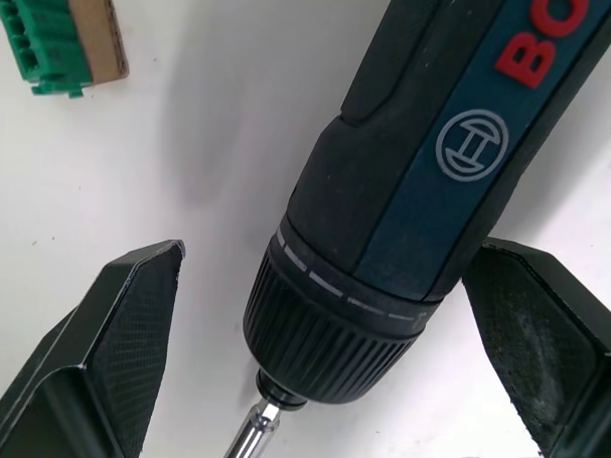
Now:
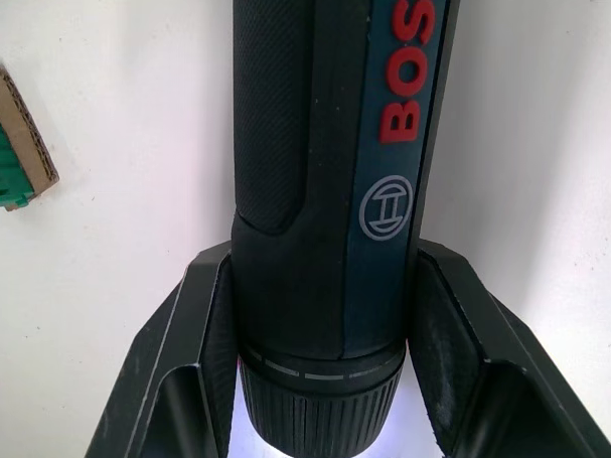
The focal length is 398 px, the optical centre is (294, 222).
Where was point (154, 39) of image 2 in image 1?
out of view
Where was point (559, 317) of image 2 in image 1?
hidden
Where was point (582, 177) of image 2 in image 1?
out of view
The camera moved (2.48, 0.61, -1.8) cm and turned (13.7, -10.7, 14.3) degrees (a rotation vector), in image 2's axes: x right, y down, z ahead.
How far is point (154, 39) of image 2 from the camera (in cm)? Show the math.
Same point in image 1: out of view, so can't triangulate
Depth by eye ~ 10.6 cm
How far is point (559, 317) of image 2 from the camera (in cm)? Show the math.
Same point in image 1: hidden, so can't triangulate
Depth by eye ~ 9.6 cm
